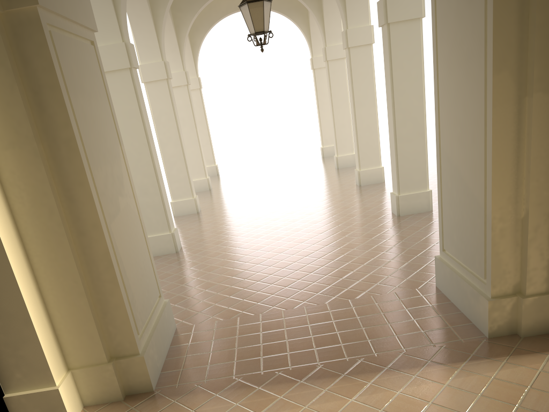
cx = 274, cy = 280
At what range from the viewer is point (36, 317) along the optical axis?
14.0 ft

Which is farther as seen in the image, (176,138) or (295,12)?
(295,12)

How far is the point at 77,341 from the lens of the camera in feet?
15.1

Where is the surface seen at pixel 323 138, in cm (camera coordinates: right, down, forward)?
(209, -614, 2020)

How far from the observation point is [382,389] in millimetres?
4308

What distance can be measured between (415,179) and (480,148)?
5190mm

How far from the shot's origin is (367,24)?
1189 cm

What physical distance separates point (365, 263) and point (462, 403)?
3.70 m

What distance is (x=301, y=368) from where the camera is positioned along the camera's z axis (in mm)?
4849

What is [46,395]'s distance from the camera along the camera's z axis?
4.41 metres

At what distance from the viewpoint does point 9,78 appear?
3.77m

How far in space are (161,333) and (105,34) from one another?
5.99m

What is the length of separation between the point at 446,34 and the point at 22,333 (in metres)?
5.03

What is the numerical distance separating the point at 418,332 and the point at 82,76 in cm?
428

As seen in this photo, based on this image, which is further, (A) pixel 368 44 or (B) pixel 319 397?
(A) pixel 368 44

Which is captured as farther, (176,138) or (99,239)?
(176,138)

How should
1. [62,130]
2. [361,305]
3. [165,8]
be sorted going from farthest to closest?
1. [165,8]
2. [361,305]
3. [62,130]

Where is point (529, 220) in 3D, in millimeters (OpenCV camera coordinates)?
(2367, -557, 4350)

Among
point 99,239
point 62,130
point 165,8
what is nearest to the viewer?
point 62,130

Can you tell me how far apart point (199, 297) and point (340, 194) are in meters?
6.71

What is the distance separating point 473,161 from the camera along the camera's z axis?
182 inches

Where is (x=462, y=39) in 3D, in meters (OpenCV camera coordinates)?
(1.77, -2.28, 4.43)

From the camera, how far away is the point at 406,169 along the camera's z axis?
9.40 metres
